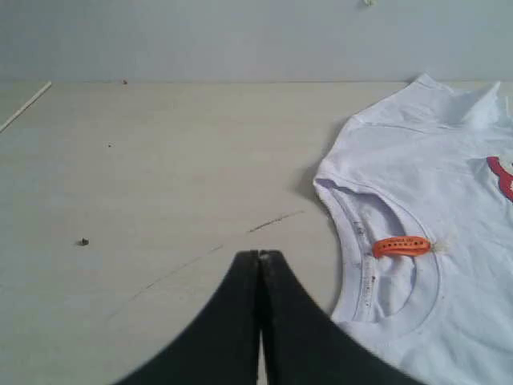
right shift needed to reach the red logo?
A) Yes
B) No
A)

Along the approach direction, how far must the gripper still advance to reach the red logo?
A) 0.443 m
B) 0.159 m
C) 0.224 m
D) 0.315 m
D)

